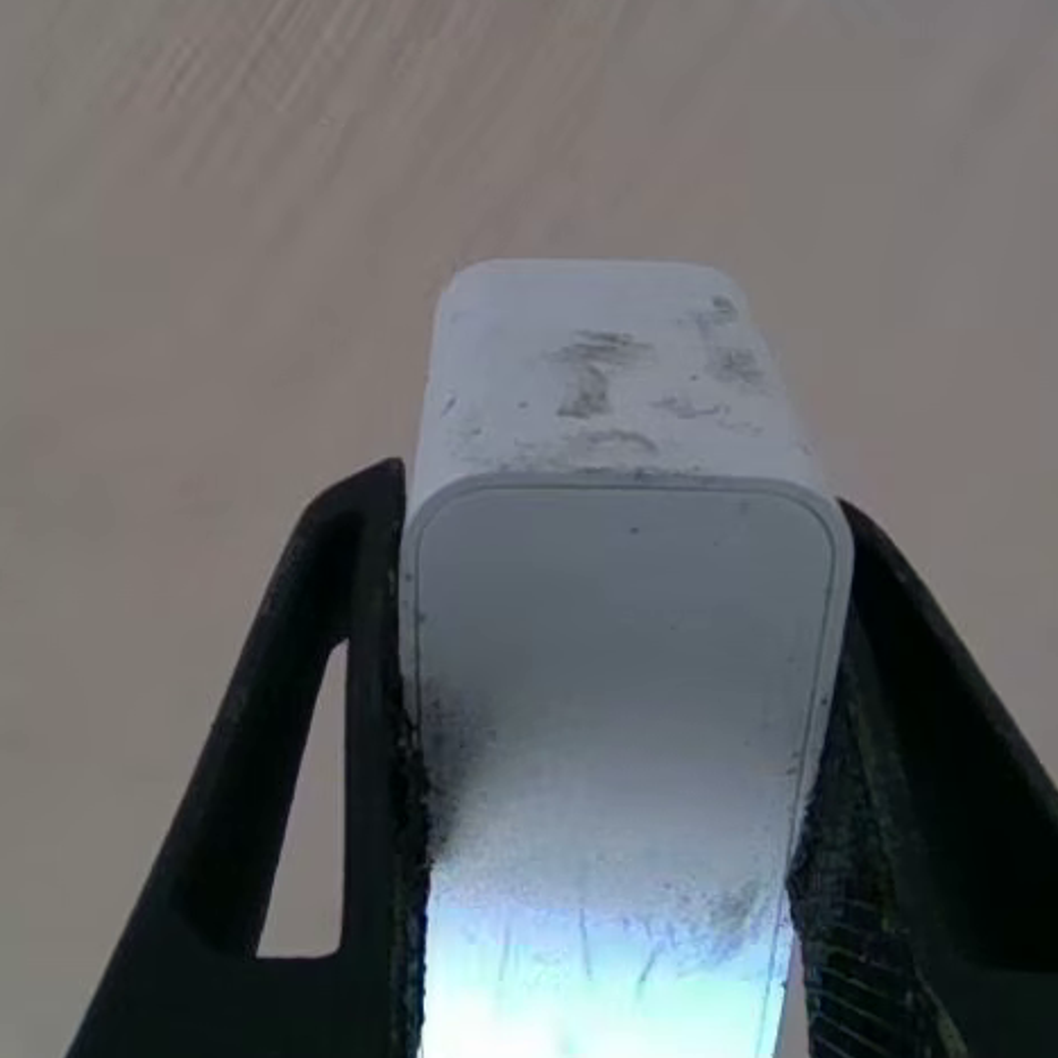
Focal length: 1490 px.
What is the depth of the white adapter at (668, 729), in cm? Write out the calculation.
True span ~ 2.7 cm
Edges: (417, 729), (823, 729)
Span in the image = 823 - 417 = 406 px
Distance = focal length * true span / span in the image = 1490 * 2.7 / 406 = 9.9 cm
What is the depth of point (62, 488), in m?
0.304
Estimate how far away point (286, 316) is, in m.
0.312
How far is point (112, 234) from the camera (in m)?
0.313
